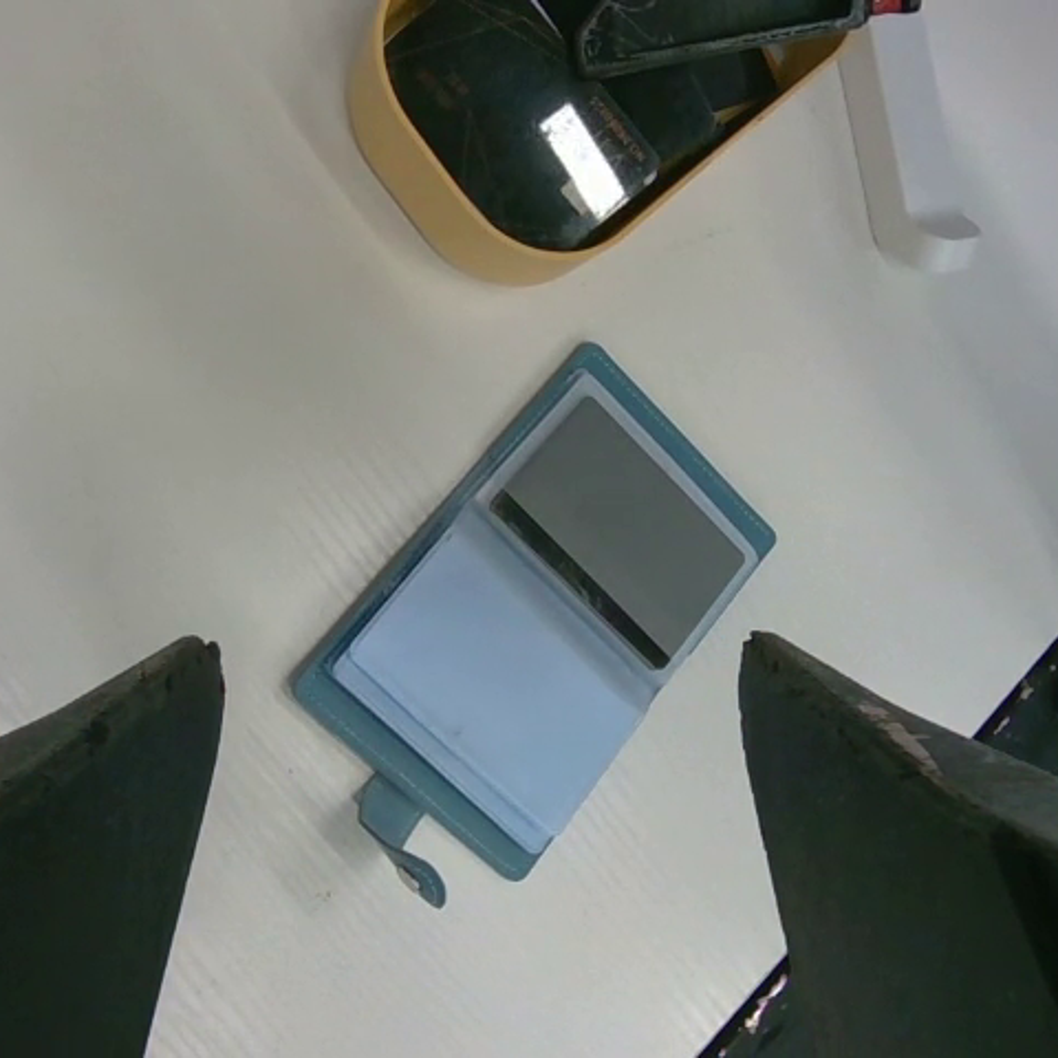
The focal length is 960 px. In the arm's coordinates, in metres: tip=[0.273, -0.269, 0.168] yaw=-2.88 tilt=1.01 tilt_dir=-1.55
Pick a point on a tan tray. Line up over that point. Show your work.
Tan tray: at (483, 252)
Where the gripper would land: (301, 630)
Error right in the picture ~ 0.049 m
Error up in the picture ~ 0.116 m
Picture right, in the arm's axes = (cos(yaw), sin(yaw)) = (cos(-2.88), sin(-2.88)) = (-0.966, -0.259)
Picture up, in the arm's axes = (-sin(yaw), cos(yaw)) = (0.259, -0.966)
Move = error right * picture right + error up * picture up = 0.049 * (-0.966, -0.259) + 0.116 * (0.259, -0.966) = (-0.017, -0.125) m
Target = tip + move = (0.273, -0.269) + (-0.017, -0.125) = (0.256, -0.394) m
Length of the move = sqrt((-0.017)**2 + (-0.125)**2) = 0.126 m
Lined up before moving (within 0.02 m)? 0.126 >= 0.02, so no
